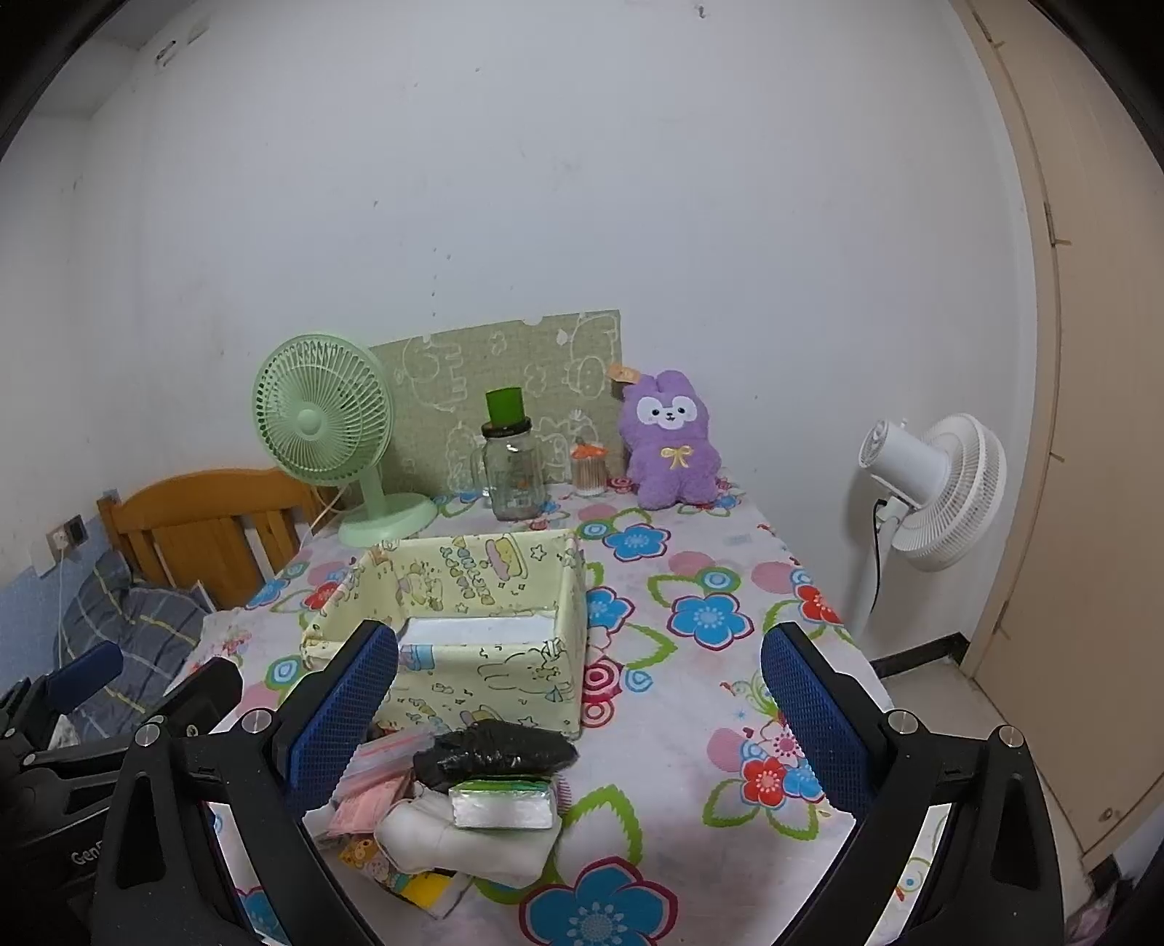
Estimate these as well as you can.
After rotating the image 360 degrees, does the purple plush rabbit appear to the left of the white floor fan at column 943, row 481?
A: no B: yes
B
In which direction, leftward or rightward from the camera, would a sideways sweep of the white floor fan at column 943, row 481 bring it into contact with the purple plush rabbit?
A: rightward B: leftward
B
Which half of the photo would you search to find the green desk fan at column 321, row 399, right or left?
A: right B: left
B
